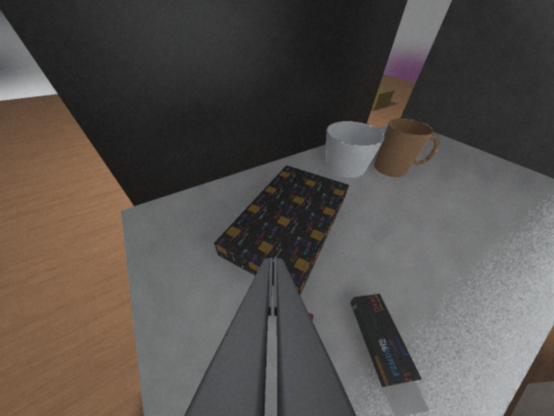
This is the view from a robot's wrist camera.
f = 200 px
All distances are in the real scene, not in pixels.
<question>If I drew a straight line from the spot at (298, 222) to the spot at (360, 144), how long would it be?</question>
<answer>13.1 in</answer>
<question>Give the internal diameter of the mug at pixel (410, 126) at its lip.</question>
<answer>3.4 in</answer>
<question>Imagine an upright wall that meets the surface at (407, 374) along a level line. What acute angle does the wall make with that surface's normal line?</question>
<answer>0°</answer>
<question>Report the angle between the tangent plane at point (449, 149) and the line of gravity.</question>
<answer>90°</answer>
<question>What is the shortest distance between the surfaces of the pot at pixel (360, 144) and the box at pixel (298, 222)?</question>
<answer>2.7 in</answer>
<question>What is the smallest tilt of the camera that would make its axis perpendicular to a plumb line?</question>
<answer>45°</answer>
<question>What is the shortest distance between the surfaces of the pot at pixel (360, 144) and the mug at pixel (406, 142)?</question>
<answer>0.4 in</answer>
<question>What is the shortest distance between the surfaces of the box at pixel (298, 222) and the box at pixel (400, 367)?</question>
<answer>2.6 in</answer>
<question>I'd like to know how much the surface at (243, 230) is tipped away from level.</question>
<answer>0°</answer>
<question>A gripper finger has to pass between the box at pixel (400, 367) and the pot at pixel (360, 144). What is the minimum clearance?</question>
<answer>11.5 in</answer>
